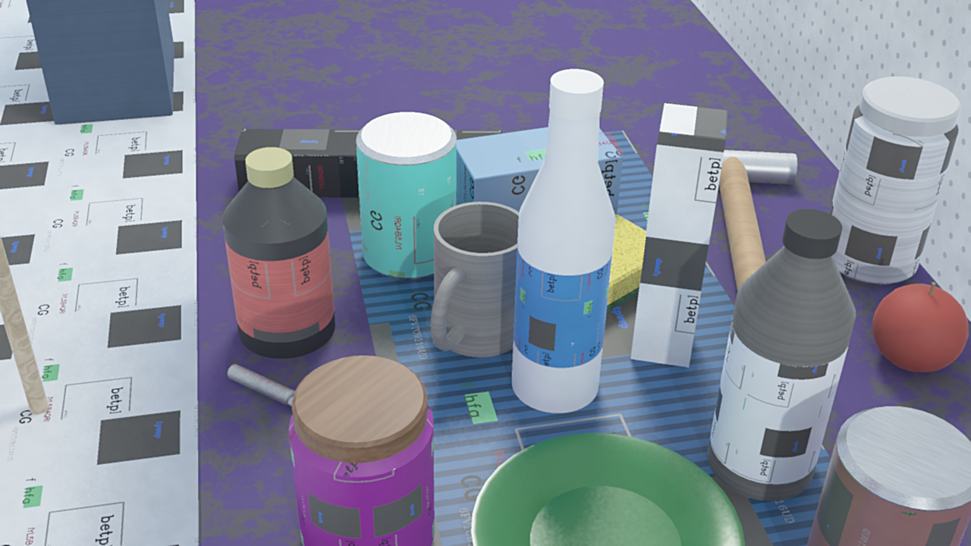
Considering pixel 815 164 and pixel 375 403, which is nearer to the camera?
pixel 375 403

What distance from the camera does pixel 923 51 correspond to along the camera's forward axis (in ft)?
4.045

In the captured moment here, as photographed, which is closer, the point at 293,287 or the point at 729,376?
the point at 729,376

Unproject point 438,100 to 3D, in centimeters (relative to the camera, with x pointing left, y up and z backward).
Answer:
(4.6, 16.9, -112.0)

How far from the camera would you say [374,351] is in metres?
0.814

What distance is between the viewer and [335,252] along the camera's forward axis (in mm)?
911

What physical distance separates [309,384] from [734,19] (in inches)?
49.88

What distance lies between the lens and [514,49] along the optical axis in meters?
1.215

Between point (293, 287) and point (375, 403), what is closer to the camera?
point (375, 403)

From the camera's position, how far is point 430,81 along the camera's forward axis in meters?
1.153

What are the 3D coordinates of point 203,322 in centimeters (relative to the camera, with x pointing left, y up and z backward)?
(20.6, -3.6, -83.7)

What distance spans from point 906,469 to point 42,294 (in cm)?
173.2

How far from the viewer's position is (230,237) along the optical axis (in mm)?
759

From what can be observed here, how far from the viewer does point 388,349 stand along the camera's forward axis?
81.6 centimetres

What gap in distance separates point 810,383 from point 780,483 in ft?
0.267

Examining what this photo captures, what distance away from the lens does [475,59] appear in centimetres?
119.5

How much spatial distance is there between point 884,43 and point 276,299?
2.789ft
